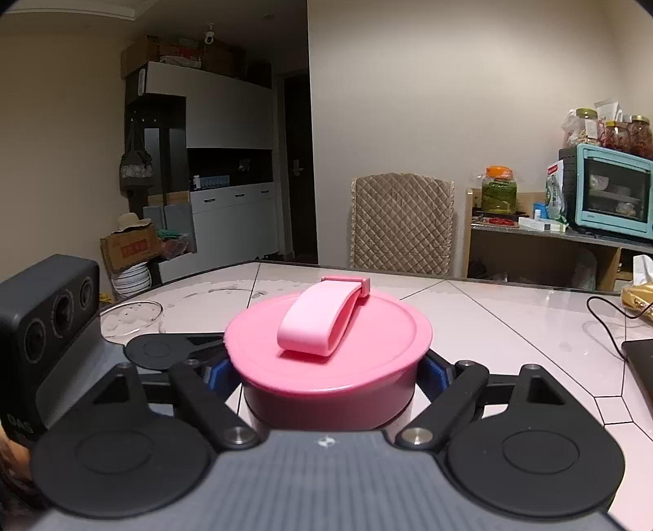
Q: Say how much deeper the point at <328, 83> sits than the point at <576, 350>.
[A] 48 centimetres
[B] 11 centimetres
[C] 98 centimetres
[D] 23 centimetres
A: C
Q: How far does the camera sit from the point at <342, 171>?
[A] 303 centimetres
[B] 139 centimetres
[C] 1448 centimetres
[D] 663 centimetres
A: B
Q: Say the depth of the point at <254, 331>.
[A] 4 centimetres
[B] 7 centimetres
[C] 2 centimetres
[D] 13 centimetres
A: D
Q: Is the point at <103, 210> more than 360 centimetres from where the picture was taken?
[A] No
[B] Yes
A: A
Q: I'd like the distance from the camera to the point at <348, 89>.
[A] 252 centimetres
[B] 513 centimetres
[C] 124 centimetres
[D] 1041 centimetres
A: C
